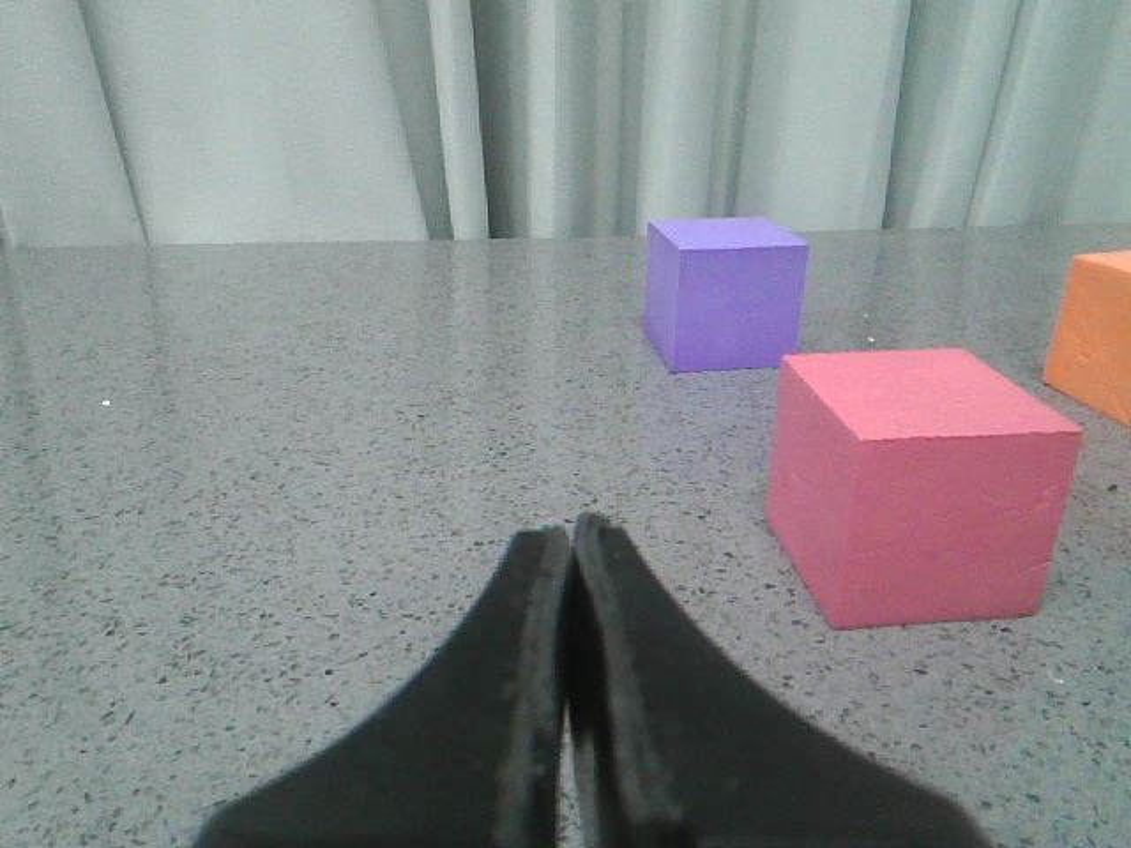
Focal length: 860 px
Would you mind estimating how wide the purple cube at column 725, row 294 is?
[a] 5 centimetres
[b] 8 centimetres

b

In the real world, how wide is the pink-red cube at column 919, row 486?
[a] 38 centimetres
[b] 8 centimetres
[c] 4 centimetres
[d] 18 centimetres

b

